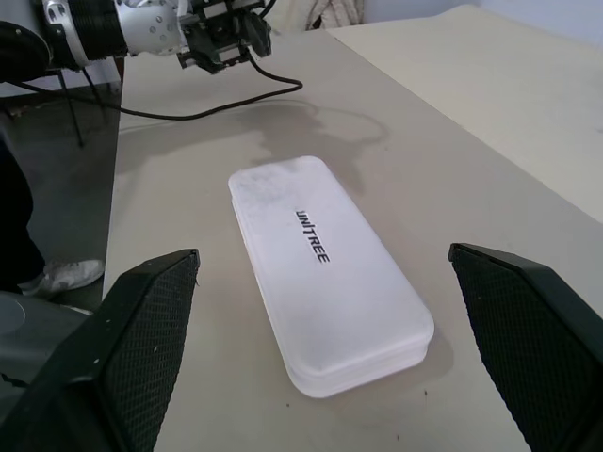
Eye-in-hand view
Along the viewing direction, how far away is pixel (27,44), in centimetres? 30.3 cm
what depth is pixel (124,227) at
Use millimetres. 319 mm
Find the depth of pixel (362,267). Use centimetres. 24.6 cm
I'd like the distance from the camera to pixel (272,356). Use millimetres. 229 mm
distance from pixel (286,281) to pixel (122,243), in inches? 6.1 in
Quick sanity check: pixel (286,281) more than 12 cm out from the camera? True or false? true
